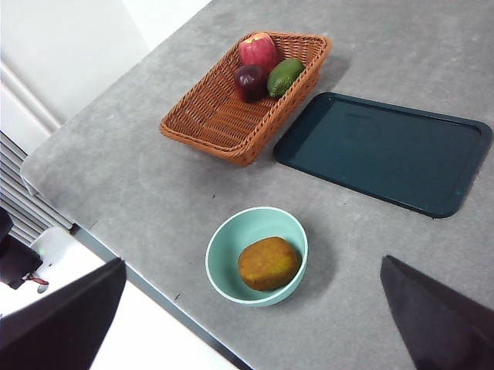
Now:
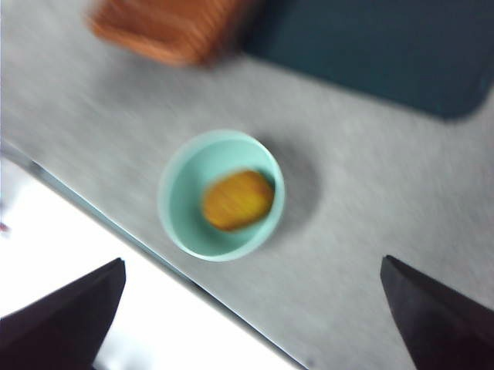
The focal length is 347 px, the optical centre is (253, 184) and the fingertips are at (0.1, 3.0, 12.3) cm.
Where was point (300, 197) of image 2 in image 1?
[319, 269]
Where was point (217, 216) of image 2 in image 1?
[250, 270]
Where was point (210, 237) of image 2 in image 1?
[239, 290]
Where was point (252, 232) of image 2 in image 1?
[277, 292]
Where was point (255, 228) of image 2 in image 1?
[279, 289]
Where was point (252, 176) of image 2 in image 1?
[282, 242]
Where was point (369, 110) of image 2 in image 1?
[373, 204]
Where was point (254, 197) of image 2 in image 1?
[284, 258]
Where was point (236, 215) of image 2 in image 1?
[267, 270]
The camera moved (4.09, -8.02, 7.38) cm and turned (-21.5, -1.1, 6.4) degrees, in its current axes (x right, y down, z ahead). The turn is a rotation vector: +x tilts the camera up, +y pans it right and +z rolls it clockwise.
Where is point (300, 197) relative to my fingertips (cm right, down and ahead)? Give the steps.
In image 1: (319, 269)
Lens distortion: small
With the camera's turn undone = (319, 269) rotated by (21.5, 1.1, -6.4) degrees = (327, 129)
Parallax in y = 129 - 197 = -68 px
Pixels from centre = 129 - 184 = -55 px
Depth = (focal length * move down - pixels from centre * move ahead) / parallax = (347 * (-8.02) - (-55) * 7.38) / (-68) = (-2782.94 - (-405.9)) / (-68) = -2377.04 / (-68) = 35.0 cm
Right of the camera = (x - centre x) * depth / focal length = (300 - 253) * 35.0 / 347 = 4.7 cm
Down from the camera = (y - centre y) * depth / focal length = (197 - 184) * 35.0 / 347 = 1.3 cm
From the fingertips = (right, down, depth) - fingertips = (4.7, 1.3, 35.0) - (0.1, 3.0, 12.3) = (4.6, -1.7, 22.7) cm
Would closing now pinch that exact spot? no
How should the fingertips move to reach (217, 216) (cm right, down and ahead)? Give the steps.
In image 1: (250, 270)
Lens distortion: small
With the camera's turn undone = (250, 270) rotated by (21.5, 1.1, -6.4) degrees = (259, 138)
Parallax in y = 138 - 216 = -78 px
Pixels from centre = 138 - 184 = -46 px
Depth = (focal length * move down - pixels from centre * move ahead) / parallax = (347 * (-8.02) - (-46) * 7.38) / (-78) = (-2782.94 - (-339.48)) / (-78) = -2443.46 / (-78) = 31.3 cm
Right of the camera = (x - centre x) * depth / focal length = (217 - 253) * 31.3 / 347 = -3.2 cm
Down from the camera = (y - centre y) * depth / focal length = (216 - 184) * 31.3 / 347 = 2.9 cm
From the fingertips = (right, down, depth) - fingertips = (-3.2, 2.9, 31.3) - (0.1, 3.0, 12.3) = (-3.3, -0.1, 19.0) cm
Would closing now pinch that exact spot? no
